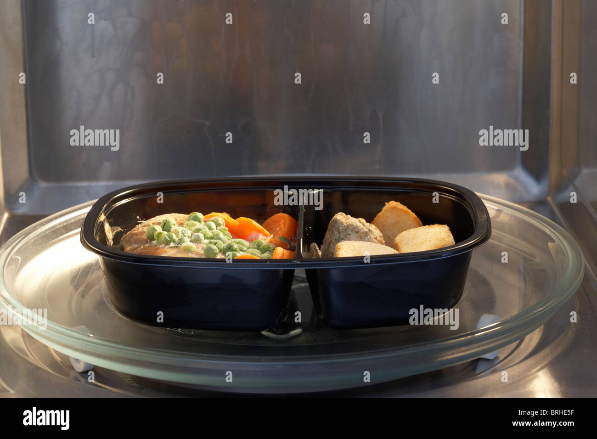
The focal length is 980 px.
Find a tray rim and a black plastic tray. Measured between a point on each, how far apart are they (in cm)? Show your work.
Tray rim: pixel (295, 262), depth ≈ 48.3 cm
Black plastic tray: pixel (272, 278), depth ≈ 49.5 cm
Difference across the image ≈ 1.5 cm
Depth difference = 49.5 - 48.3 = 1.2 cm
Straight-line distance = √(difference across the image² + depth difference²) = √(1.5² + 1.2²) = 1.9 cm
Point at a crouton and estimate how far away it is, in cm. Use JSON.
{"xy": [361, 248], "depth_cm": 53.1}
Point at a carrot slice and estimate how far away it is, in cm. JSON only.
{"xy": [250, 229], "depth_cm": 59.0}
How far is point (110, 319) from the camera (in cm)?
54.8
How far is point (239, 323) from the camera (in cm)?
50.4
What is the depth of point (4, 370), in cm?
51.9
